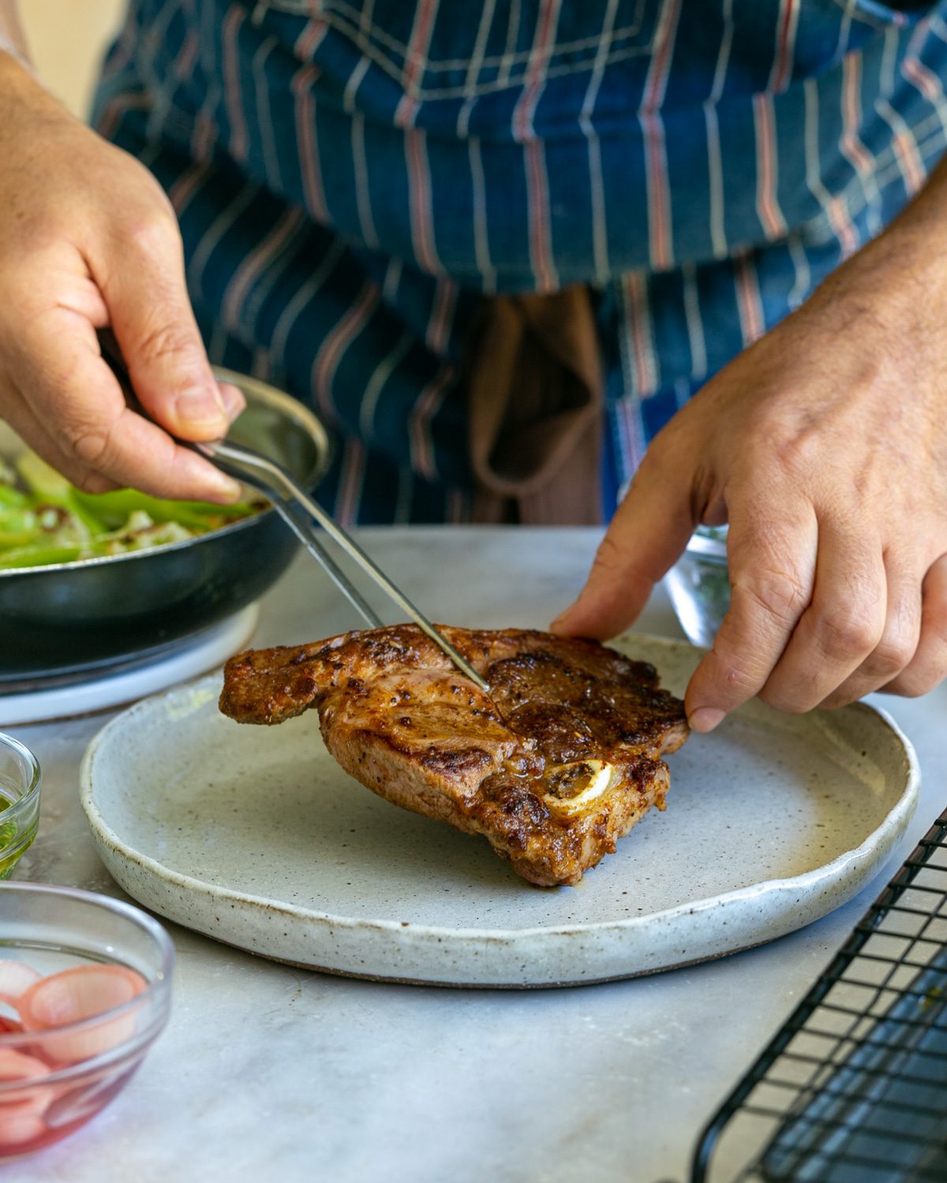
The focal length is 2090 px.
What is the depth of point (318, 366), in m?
1.007
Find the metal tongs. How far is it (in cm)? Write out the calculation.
Pixel: (298, 520)
Edge pixels: (99, 338), (487, 686)
Size in pixels = sqrt((487 - 99)^2 + (686 - 338)^2) = 521 px
Physical size: about 18.4 cm
Depth = focal length * physical size / size in pixels = 2090 * 18.4 / 521 = 73.8 cm
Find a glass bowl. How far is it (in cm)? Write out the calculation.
Pixel: (701, 584)
Edge pixels: (696, 643), (707, 525)
Size in pixels = sqrt((707 - 696)^2 + (643 - 525)^2) = 119 px
Physical size: about 4.5 cm
Depth = focal length * physical size / size in pixels = 2090 * 4.5 / 119 = 79.0 cm
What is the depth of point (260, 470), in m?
0.741
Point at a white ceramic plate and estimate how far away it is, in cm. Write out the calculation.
Pixel: (449, 885)
Edge pixels: (99, 844), (899, 837)
Size in pixels = sqrt((899 - 99)^2 + (844 - 837)^2) = 800 px
Physical size: about 24.8 cm
Depth = focal length * physical size / size in pixels = 2090 * 24.8 / 800 = 64.8 cm
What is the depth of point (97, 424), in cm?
72.2
